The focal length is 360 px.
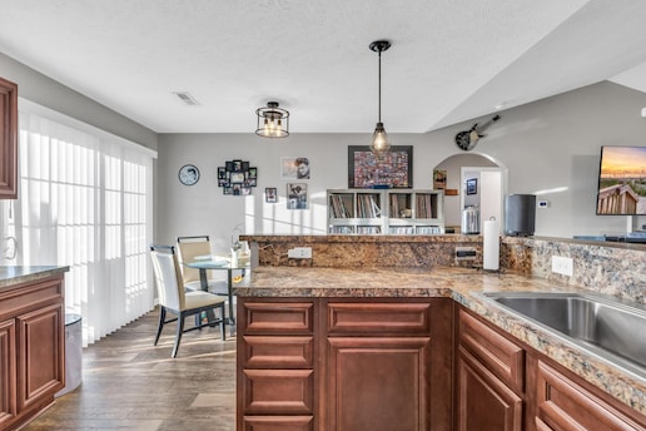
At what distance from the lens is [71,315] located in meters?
2.69

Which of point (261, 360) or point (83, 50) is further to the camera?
point (83, 50)

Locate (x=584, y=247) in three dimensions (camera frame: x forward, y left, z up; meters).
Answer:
(1.65, -1.17, -0.14)

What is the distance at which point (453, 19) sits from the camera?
2038 mm

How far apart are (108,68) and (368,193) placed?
3339 millimetres

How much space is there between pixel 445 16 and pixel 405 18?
0.72ft

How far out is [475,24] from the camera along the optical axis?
210 centimetres

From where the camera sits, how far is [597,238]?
4733 mm

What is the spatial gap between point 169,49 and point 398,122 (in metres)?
2.80

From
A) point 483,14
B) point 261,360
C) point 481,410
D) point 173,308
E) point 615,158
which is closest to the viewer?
point 481,410

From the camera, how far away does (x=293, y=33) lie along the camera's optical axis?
2185 millimetres

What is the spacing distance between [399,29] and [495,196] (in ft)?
20.8

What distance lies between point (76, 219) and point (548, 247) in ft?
12.0

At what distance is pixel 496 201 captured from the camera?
7.61 meters

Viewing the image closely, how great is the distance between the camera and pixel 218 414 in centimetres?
226

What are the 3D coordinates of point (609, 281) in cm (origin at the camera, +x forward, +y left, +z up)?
(151, -118, -27)

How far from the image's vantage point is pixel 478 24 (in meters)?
2.10

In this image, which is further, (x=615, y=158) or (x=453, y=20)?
(x=615, y=158)

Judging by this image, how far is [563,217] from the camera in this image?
493cm

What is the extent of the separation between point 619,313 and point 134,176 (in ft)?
14.9

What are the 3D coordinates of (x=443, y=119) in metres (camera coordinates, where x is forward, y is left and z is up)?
(4.35, -1.44, 1.15)

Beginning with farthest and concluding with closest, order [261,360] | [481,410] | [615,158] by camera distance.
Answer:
[615,158], [261,360], [481,410]

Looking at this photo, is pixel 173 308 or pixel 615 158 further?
pixel 615 158
